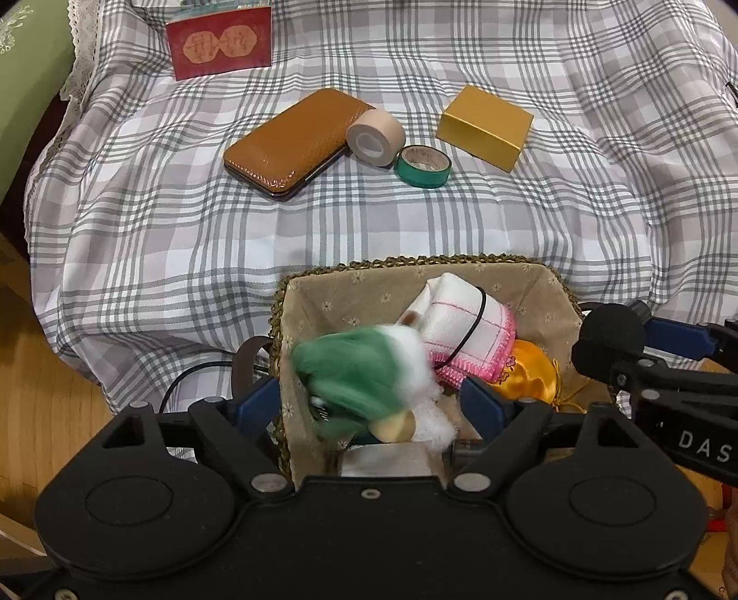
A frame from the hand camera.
### need distance the basket at (323, 286) to the spot at (229, 502)
~19.9 cm

### need distance the spot at (646, 445) to the spot at (141, 328)
~30.2 cm

### need distance the spot at (439, 396) to the spot at (571, 332)
~12.3 cm

### need distance the spot at (154, 447) to the spot at (576, 306)
~28.7 cm

### In this image, which is closer: the basket at (323, 286) or the spot at (229, 502)?
the spot at (229, 502)

